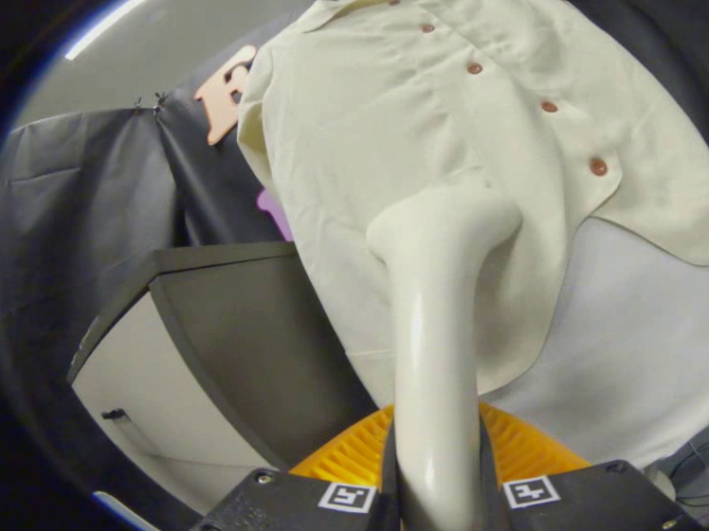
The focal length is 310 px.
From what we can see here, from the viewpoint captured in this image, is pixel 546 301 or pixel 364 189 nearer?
pixel 546 301

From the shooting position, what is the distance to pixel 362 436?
4.26 inches

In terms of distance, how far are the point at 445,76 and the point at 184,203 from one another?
0.766 metres

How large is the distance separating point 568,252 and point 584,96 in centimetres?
17.3

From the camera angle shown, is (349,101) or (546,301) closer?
(546,301)

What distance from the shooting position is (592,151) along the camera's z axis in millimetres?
175

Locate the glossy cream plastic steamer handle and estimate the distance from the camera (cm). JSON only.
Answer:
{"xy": [434, 377], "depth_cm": 10.9}

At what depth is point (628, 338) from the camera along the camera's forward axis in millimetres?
152

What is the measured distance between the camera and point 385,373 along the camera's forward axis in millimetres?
235

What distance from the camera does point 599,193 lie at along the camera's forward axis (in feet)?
0.567

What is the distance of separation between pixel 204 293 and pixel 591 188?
285 millimetres

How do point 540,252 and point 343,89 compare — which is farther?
point 343,89

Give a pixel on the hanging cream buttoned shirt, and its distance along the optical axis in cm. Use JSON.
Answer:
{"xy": [396, 112], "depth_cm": 24.0}

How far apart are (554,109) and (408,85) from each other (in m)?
0.133

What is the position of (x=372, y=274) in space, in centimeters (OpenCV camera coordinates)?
(1.3, 0.7, 23.8)

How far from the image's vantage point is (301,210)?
0.264 m

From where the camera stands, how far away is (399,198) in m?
0.231

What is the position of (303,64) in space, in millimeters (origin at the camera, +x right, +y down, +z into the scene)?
(-80, -261, 285)

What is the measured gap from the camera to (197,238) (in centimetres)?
74.1
